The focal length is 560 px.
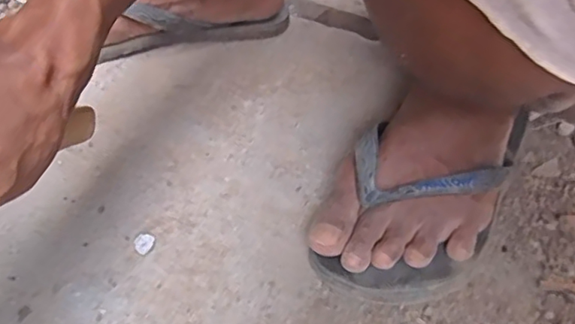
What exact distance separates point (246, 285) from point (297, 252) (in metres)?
0.047

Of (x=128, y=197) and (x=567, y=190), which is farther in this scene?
(x=567, y=190)

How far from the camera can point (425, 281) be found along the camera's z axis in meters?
0.374

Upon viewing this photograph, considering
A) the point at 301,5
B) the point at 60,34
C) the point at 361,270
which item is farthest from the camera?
the point at 301,5

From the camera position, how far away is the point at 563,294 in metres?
0.400

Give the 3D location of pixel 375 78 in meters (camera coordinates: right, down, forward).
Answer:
(0.086, -0.083, 0.567)

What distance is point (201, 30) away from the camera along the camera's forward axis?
55.6 centimetres

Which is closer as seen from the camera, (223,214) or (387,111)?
(223,214)

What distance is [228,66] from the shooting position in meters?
0.547

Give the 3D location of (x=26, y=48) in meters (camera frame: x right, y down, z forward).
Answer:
(-0.122, -0.053, 0.254)

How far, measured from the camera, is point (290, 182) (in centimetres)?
45.5

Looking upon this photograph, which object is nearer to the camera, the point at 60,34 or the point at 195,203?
the point at 60,34

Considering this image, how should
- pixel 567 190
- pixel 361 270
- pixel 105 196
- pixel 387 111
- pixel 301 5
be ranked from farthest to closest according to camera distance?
pixel 301 5 → pixel 387 111 → pixel 567 190 → pixel 105 196 → pixel 361 270

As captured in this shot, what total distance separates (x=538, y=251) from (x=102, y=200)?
0.325 metres

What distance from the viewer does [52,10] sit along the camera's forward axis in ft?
0.869

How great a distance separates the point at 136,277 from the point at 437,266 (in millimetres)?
203

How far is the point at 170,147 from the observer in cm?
46.5

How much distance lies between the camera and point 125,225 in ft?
1.326

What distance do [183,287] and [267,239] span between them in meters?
0.073

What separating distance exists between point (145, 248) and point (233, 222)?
0.068 meters

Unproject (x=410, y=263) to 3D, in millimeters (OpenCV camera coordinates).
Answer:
(82, 68, 385)

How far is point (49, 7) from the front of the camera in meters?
0.268

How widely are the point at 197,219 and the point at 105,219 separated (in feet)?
0.221
